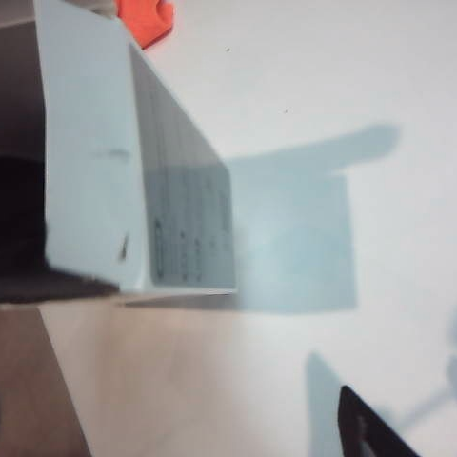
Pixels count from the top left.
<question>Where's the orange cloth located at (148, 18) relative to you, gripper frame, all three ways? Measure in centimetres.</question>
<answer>left by 6.2, then up by 3.0, then forward by 43.6</answer>
